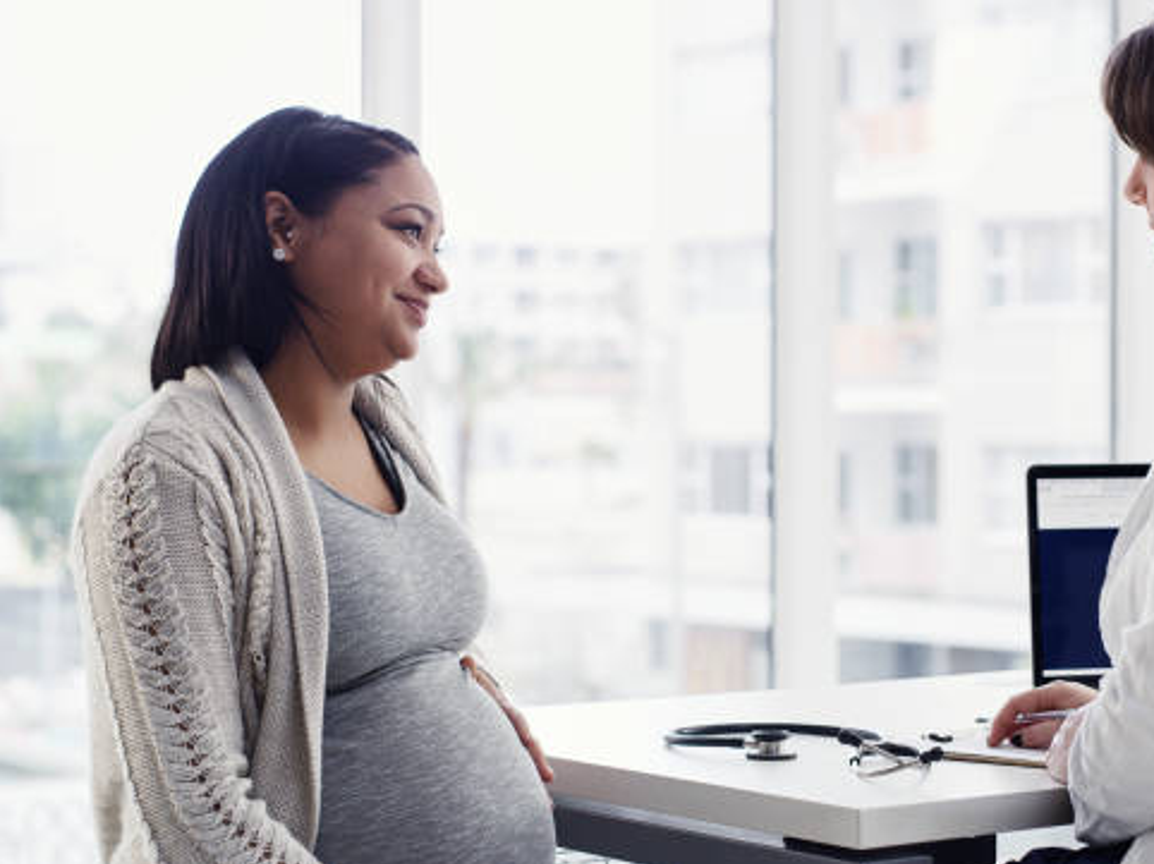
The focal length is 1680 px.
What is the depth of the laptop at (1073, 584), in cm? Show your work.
Edges: (1088, 464), (1091, 685)
Physical size ≈ 27.4 cm
Size in pixels = sqrt((1091 - 1088)^2 + (685 - 464)^2) = 221 px
Distance from the camera = focal length * physical size / size in pixels = 1680 * 27.4 / 221 = 208.3 cm
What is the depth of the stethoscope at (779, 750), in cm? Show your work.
Edges: (677, 728), (939, 761)
Physical size ≈ 27.9 cm
Size in pixels = sqrt((939 - 677)^2 + (761 - 728)^2) = 264 px
Distance from the camera = focal length * physical size / size in pixels = 1680 * 27.9 / 264 = 177.5 cm
